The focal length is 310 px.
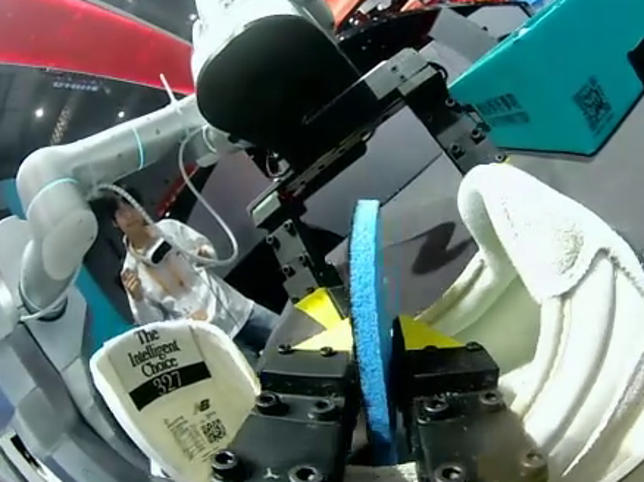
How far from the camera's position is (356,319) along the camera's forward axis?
3.27 inches

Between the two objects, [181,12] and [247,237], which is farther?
[181,12]

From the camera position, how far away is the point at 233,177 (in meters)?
2.767

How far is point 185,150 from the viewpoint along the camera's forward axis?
0.665m

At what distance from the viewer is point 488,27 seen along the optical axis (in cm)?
191.9

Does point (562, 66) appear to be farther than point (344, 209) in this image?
No

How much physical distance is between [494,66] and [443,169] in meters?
0.426

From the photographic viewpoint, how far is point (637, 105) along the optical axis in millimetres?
176

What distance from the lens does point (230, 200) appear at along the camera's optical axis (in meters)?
2.816

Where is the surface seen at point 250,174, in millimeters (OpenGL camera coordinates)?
(-657, 586, -2733)

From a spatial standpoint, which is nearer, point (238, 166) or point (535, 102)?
point (535, 102)

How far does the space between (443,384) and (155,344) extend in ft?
0.356

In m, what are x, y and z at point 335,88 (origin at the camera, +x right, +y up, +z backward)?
(0.005, 0.078, -0.147)

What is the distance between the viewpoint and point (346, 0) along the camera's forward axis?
200.79 inches

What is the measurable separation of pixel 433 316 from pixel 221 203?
2917mm

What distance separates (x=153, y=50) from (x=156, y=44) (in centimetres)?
12.4

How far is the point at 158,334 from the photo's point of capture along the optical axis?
0.114m

